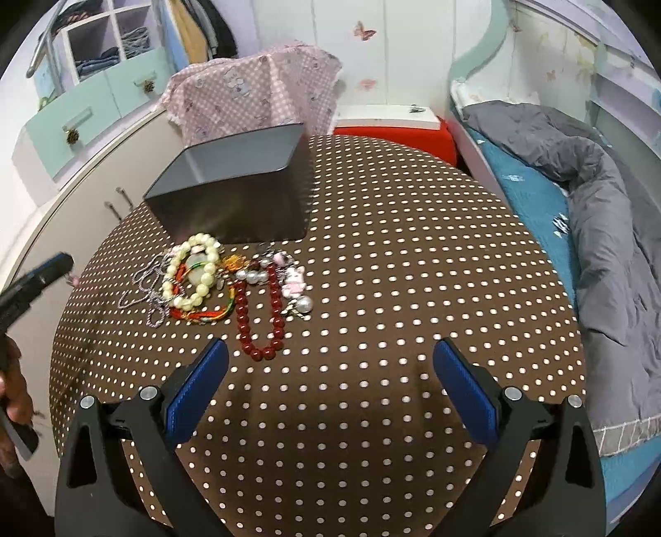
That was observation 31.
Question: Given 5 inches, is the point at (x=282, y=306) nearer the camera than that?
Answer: No.

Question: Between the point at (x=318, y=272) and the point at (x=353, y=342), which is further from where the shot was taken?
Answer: The point at (x=318, y=272).

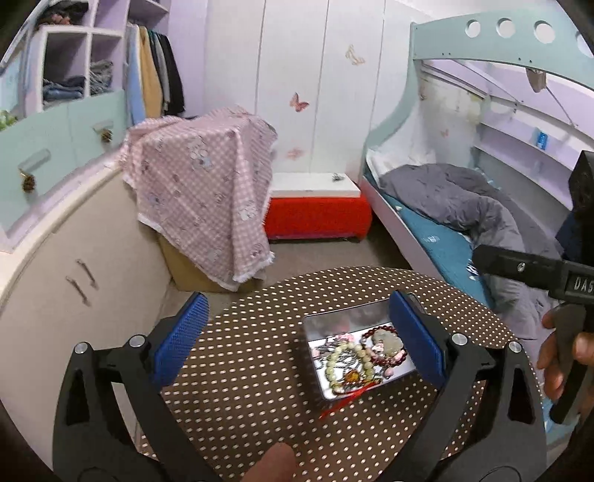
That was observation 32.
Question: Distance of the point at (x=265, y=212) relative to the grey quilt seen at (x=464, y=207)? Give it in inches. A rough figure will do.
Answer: Around 43 inches.

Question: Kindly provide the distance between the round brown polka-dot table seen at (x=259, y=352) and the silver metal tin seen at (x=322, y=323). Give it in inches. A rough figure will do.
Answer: Around 3 inches.

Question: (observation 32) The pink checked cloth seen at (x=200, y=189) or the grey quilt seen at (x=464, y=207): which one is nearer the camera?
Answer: The pink checked cloth.

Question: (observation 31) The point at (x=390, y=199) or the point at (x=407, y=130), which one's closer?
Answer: The point at (x=390, y=199).

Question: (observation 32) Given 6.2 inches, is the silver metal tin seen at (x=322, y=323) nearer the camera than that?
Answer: No.

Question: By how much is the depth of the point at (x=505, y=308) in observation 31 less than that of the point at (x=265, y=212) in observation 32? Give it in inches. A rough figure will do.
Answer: 44 inches.

